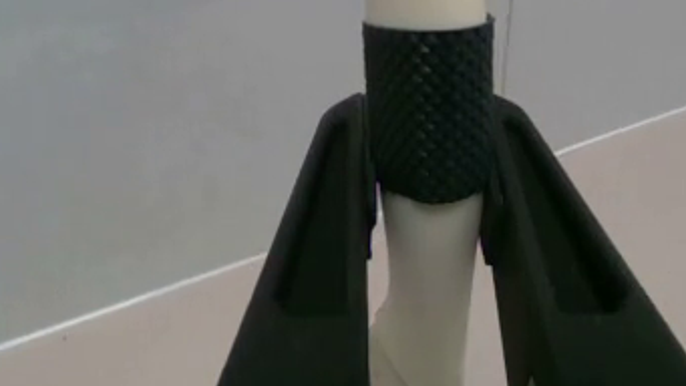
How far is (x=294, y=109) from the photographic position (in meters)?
0.503

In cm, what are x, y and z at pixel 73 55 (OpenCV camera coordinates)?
(-16.9, -8.6, 41.3)

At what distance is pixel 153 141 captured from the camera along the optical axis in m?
0.470

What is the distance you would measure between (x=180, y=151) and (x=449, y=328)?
397 mm

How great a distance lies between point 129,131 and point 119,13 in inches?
3.34

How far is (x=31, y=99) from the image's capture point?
41.8 cm

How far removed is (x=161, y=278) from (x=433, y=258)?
1.539 feet

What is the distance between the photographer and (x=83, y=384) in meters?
0.481

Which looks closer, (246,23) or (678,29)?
(246,23)

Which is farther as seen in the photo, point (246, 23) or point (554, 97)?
point (554, 97)

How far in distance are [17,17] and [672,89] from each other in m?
0.616

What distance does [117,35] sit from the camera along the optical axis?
16.41 inches

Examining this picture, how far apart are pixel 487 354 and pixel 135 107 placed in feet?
0.972

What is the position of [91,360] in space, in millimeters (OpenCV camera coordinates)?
(-186, 124, 498)

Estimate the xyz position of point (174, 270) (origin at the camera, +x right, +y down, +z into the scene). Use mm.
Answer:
(-138, 63, 541)

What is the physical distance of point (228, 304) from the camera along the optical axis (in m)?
0.529

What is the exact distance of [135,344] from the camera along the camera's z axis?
0.506 metres

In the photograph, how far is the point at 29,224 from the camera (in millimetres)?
466

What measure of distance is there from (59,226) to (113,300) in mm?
85

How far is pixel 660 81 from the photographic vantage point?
66.3 cm
